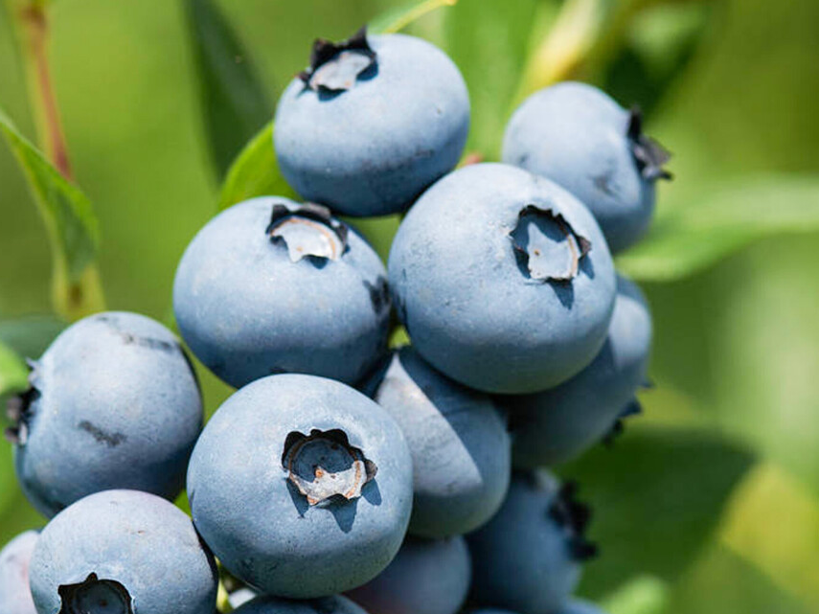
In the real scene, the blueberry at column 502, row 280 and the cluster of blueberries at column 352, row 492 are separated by 1.9 cm, point to point.
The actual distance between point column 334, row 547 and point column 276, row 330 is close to 1.6 cm.
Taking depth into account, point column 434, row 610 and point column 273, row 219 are 3.0 cm apart.
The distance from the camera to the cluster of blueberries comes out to 12.1 cm.
